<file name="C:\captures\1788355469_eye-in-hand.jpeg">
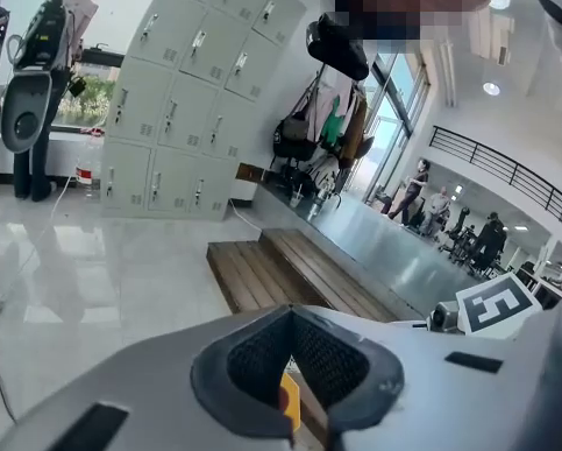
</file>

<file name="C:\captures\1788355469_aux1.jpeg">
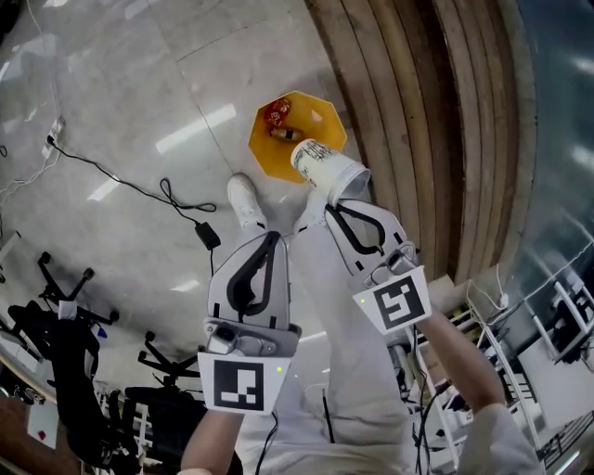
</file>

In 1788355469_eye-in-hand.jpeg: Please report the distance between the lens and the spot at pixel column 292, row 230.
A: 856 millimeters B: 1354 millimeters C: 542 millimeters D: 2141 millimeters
B
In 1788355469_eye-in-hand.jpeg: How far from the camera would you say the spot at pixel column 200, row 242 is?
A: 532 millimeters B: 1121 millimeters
B
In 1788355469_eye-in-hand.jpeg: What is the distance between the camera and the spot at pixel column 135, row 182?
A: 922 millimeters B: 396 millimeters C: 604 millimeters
A
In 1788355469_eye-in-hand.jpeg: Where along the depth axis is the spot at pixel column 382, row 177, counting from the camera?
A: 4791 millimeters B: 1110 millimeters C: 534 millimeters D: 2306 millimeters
A
